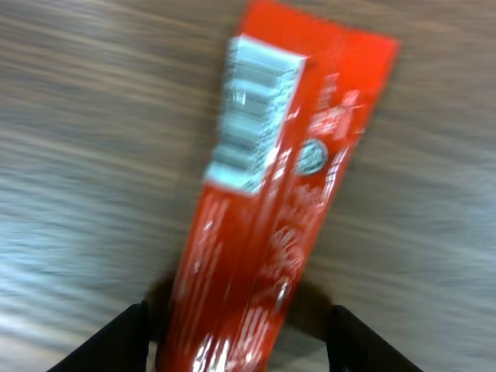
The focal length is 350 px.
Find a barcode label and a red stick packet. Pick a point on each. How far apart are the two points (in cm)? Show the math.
Barcode label: at (264, 68), depth ≈ 7.5 cm
Red stick packet: at (307, 69), depth ≈ 7.5 cm
Gap across the image ≈ 0.9 cm
Depth gap = 7.5 - 7.5 = 0.0 cm
Total distance = sqrt(gap across the image^2 + depth gap^2) = sqrt(0.9^2 + 0.0^2) = 0.9 cm
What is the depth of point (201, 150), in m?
0.09
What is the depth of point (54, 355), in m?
0.10
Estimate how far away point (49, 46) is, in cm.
8.5
